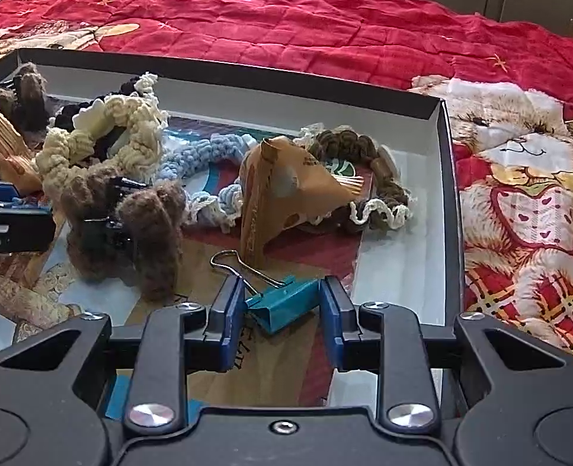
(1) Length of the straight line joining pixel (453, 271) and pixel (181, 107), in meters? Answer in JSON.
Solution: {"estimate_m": 0.198}
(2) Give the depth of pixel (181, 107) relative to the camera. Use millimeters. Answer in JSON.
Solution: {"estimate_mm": 271}
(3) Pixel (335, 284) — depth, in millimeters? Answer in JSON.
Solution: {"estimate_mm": 130}
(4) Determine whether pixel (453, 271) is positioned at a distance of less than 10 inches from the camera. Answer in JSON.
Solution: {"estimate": true}
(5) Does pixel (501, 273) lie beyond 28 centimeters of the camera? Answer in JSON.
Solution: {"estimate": false}
